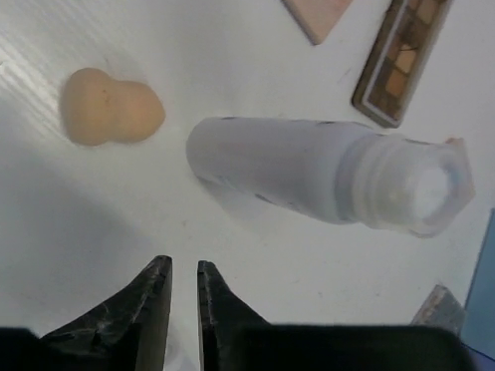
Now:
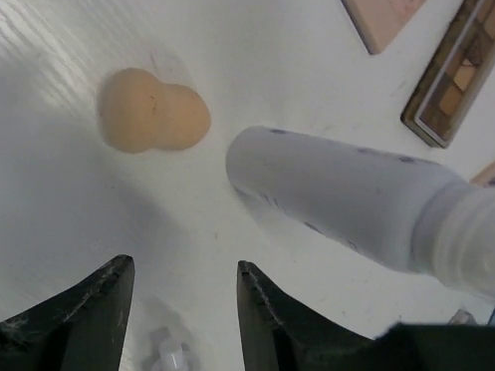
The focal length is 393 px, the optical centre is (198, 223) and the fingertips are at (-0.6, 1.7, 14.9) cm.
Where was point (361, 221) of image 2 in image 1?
[295, 182]
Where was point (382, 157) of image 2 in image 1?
[309, 123]
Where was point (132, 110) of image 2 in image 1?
[86, 104]
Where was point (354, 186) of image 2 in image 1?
[287, 152]
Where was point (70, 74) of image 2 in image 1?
[30, 78]
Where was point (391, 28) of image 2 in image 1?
[329, 19]
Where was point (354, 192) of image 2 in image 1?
[287, 157]
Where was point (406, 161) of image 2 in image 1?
[327, 123]
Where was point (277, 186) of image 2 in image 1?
[229, 165]
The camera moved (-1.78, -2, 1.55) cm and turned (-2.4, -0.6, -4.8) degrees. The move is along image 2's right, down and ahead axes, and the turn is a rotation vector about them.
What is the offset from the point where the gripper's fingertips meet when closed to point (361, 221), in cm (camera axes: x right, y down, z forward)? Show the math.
Same point in image 1: (295, 182)
Lens distortion: small
Without the rotation = (295, 182) rotated by (2.4, 0.6, 4.8) degrees = (304, 174)
Disparity in x = 304 - 361 = -57 px
Pixels from centre = 304 - 198 = 106 px
Depth = (focal length * move right - pixels from centre * move ahead) / disparity = (393 * (-1.78) - 106 * 1.55) / (-57) = (-699.54 - 164.3) / (-57) = -863.84 / (-57) = 15.2 cm
Right of the camera = (x - centre x) * depth / focal length = (361 - 198) * 15.2 / 393 = 6.3 cm
Down from the camera = (y - centre y) * depth / focal length = (221 - 223) * 15.2 / 393 = -0.1 cm
Offset = (right, down, depth) - fingertips = (6.3, -0.1, 15.2) - (-0.6, 1.7, 14.9) = (6.9, -1.8, 0.3) cm
Between the fingers? no
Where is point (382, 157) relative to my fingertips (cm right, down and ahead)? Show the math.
Same point in image 1: (309, 123)
Lens distortion: small
Without the rotation = (309, 123) rotated by (2.4, 0.6, 4.8) degrees = (324, 115)
Disparity in x = 324 - 382 = -58 px
Pixels from centre = 324 - 198 = 126 px
Depth = (focal length * move right - pixels from centre * move ahead) / disparity = (393 * (-1.78) - 126 * 1.55) / (-58) = (-699.54 - 195.3) / (-58) = -894.84 / (-58) = 15.4 cm
Right of the camera = (x - centre x) * depth / focal length = (382 - 198) * 15.4 / 393 = 7.2 cm
Down from the camera = (y - centre y) * depth / focal length = (157 - 223) * 15.4 / 393 = -2.6 cm
Offset = (right, down, depth) - fingertips = (7.2, -2.6, 15.4) - (-0.6, 1.7, 14.9) = (7.8, -4.3, 0.5) cm
Between the fingers? no
